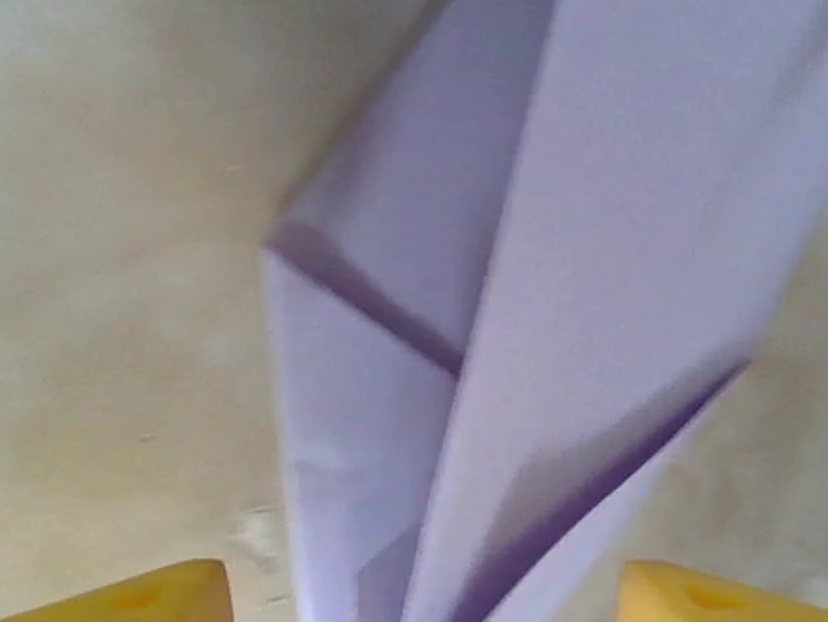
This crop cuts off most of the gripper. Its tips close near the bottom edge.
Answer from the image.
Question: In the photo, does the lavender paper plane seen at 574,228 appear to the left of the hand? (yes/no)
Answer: no

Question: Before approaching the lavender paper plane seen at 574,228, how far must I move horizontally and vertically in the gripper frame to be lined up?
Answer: You'd move 2.3 centimeters right and 3.4 centimeters up.

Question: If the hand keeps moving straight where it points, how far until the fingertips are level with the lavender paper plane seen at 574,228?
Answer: Around 4.0 centimeters forward.

